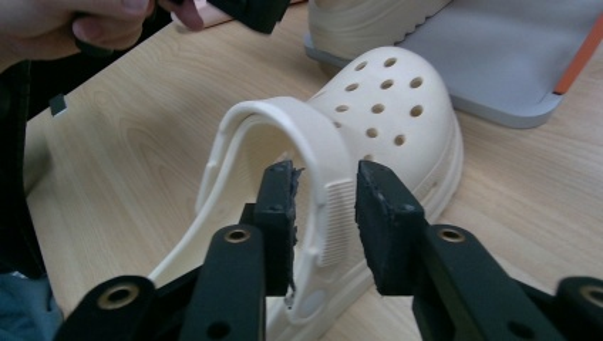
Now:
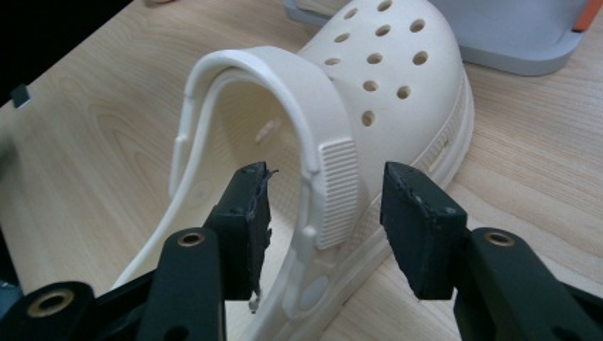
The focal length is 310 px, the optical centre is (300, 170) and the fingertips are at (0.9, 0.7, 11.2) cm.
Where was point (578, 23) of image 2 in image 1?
[558, 87]
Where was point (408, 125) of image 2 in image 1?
[402, 168]
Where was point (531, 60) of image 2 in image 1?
[516, 115]
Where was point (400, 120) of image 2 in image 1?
[395, 163]
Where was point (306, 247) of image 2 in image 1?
[308, 264]
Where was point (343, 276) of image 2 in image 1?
[337, 292]
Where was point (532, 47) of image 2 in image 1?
[518, 104]
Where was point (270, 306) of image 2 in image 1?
[275, 312]
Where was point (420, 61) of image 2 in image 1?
[416, 114]
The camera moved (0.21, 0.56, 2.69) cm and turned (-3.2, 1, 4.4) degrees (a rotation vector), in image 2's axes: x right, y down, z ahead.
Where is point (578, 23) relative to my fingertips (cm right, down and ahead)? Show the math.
In image 1: (558, 87)
Lens distortion: small
Without the rotation = (558, 87) rotated by (3.2, -1, -4.4) degrees = (546, 50)
Disparity in x = 546 − 578 = -32 px
Pixels from centre = 546 − 300 = 246 px
Depth = (focal length × move right − pixels from centre × move ahead) ÷ disparity = (310 × 0.21 − 246 × 2.69) ÷ (-32) = (65.1 − 661.74) ÷ (-32) = -596.64 ÷ (-32) = 18.6 cm
Right of the camera = (x − centre x) × depth ÷ focal length = (578 − 300) × 18.6 ÷ 310 = 16.7 cm
Down from the camera = (y − centre y) × depth ÷ focal length = (23 − 170) × 18.6 ÷ 310 = -8.8 cm
From the fingertips = (right, down, depth) − fingertips = (16.7, -8.8, 18.6) − (0.9, 0.7, 11.2) = (15.8, -9.5, 7.4) cm
Between the fingers? no
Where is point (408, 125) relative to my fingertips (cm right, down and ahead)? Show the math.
In image 1: (402, 168)
Lens distortion: small
Without the rotation = (402, 168) rotated by (3.2, -1, -4.4) degrees = (395, 143)
Disparity in y = 143 − 125 = 18 px
Pixels from centre = 143 − 170 = -27 px
Depth = (focal length × move down − pixels from centre × move ahead) ÷ disparity = (310 × 0.56 − (-27) × 2.69) ÷ 18 = (173.6 − (-72.63)) ÷ 18 = 246.23 ÷ 18 = 13.7 cm
Right of the camera = (x − centre x) × depth ÷ focal length = (408 − 300) × 13.7 ÷ 310 = 4.8 cm
Down from the camera = (y − centre y) × depth ÷ focal length = (125 − 170) × 13.7 ÷ 310 = -2.0 cm
From the fingertips = (right, down, depth) − fingertips = (4.8, -2.0, 13.7) − (0.9, 0.7, 11.2) = (3.9, -2.7, 2.5) cm
Between the fingers? no
